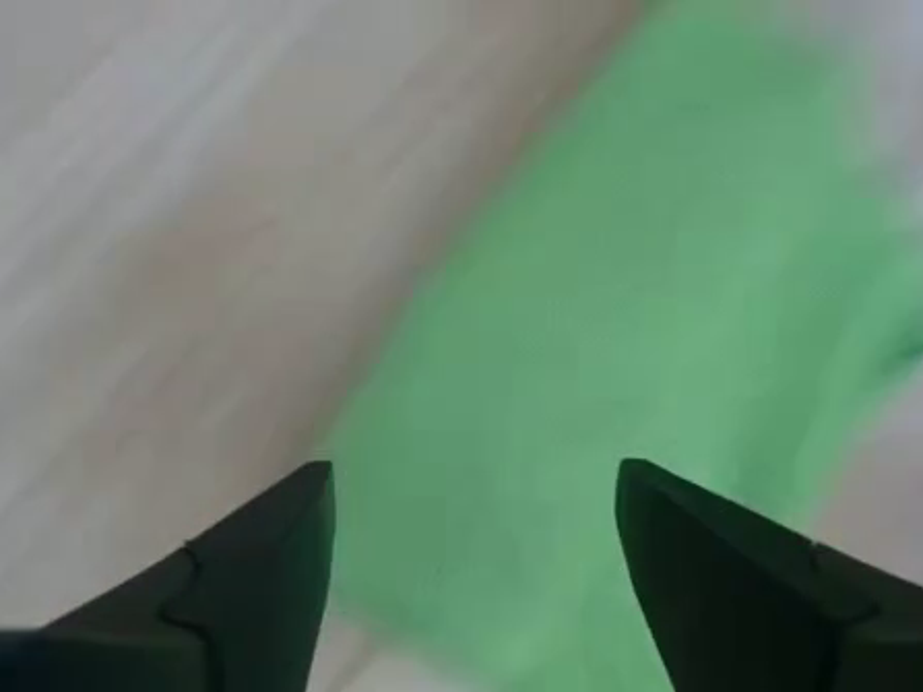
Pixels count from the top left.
Estimate the straight-line distance from the gripper tips to the green cloth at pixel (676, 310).
(A) 6.2cm (B) 12.5cm (C) 3.1cm
B
